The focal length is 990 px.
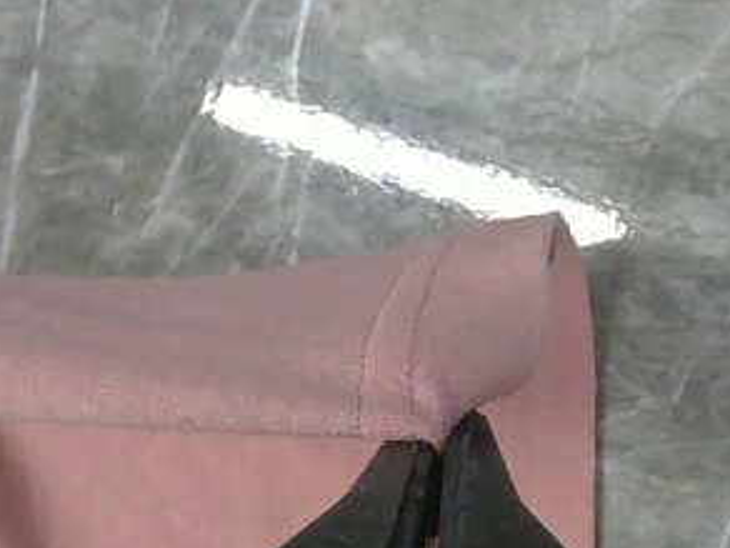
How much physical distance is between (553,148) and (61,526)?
0.197 m

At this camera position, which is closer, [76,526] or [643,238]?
[643,238]

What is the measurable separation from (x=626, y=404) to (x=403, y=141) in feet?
0.318

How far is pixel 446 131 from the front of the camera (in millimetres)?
278

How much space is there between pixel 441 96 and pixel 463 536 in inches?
7.92

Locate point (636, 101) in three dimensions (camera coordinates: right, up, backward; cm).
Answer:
(7.2, 4.6, -25.6)

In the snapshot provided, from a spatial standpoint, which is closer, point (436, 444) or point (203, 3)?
point (436, 444)

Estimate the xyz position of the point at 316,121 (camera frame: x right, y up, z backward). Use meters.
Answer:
(-0.014, 0.045, -0.295)

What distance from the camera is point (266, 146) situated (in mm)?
302

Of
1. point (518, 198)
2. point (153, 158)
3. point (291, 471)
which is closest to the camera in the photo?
point (518, 198)

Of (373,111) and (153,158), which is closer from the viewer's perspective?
(373,111)

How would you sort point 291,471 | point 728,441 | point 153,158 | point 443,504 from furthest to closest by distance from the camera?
1. point 153,158
2. point 291,471
3. point 728,441
4. point 443,504

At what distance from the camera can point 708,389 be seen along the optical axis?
0.809 feet

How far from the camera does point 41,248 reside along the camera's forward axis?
0.338 meters

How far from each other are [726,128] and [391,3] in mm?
102

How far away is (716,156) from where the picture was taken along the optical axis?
0.809 ft

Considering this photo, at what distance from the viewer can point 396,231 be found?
0.933 feet

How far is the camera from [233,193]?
30.7 cm

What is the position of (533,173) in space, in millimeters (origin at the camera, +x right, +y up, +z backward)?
(46, 27, -267)

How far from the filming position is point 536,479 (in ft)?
0.855

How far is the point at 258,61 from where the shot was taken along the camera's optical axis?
0.304 metres

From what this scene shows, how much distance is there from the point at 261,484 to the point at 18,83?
0.157 metres

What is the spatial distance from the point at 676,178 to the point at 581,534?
9.8cm
